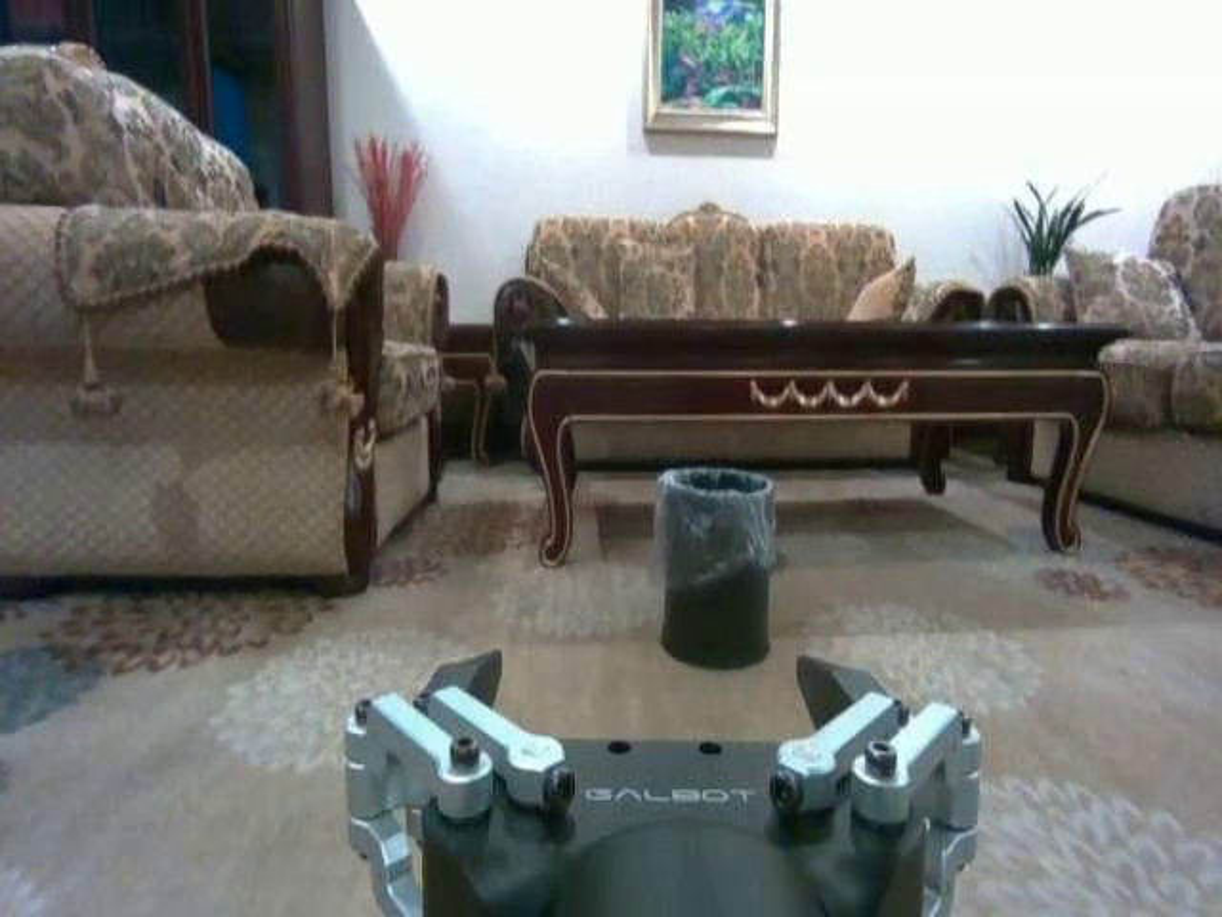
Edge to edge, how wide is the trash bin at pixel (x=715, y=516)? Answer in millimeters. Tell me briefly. The trash bin at pixel (x=715, y=516) measures 205 millimeters across.
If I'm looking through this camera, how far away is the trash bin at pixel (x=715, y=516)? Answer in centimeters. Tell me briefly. The trash bin at pixel (x=715, y=516) appears at a camera distance of 115.4 centimeters.
